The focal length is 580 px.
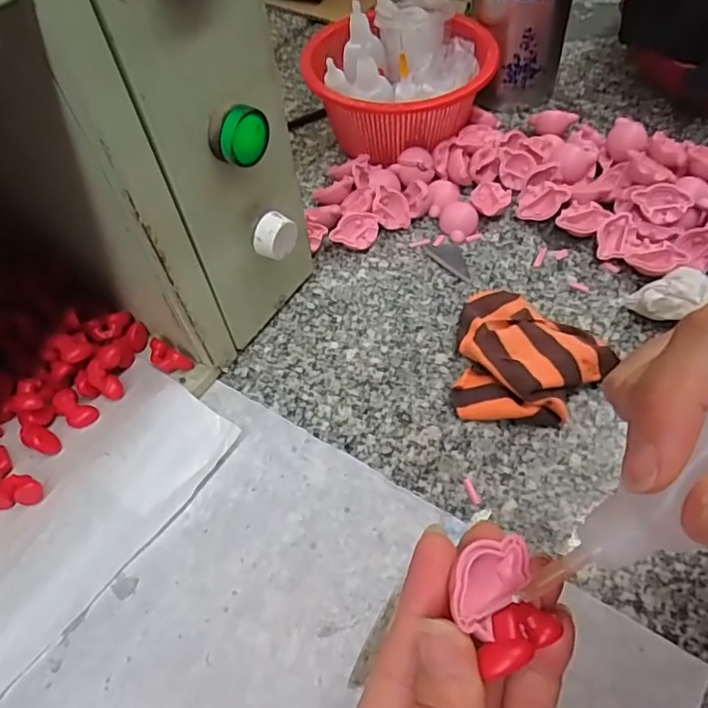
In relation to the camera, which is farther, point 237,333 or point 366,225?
point 366,225

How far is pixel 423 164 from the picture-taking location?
1.461 feet

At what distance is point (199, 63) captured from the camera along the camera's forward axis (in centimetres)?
25.4

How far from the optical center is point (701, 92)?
1.562 feet

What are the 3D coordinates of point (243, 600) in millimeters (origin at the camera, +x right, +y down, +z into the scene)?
(-56, 123, 293)

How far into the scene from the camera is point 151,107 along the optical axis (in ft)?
0.799

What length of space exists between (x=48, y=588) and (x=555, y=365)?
29.5 centimetres

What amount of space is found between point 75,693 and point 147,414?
0.462 feet

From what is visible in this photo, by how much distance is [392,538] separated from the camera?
0.307 meters

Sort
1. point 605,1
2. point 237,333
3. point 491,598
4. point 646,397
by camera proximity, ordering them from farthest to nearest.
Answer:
1. point 605,1
2. point 237,333
3. point 491,598
4. point 646,397

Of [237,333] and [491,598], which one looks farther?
[237,333]

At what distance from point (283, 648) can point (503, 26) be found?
0.475 m

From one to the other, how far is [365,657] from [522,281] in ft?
0.845

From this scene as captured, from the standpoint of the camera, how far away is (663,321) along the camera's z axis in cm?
37.0

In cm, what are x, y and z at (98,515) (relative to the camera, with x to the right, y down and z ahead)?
(-13.6, 8.6, 31.1)

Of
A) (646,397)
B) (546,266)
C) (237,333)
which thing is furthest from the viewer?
(546,266)

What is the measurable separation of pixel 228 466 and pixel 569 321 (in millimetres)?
235

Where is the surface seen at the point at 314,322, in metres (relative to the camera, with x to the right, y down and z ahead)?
(-0.027, -0.021, 0.397)

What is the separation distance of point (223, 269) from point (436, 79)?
10.23 inches

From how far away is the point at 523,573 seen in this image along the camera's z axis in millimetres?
182

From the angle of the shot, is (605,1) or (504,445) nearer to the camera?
(504,445)

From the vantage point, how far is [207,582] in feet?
0.979

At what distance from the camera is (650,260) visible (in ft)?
1.286
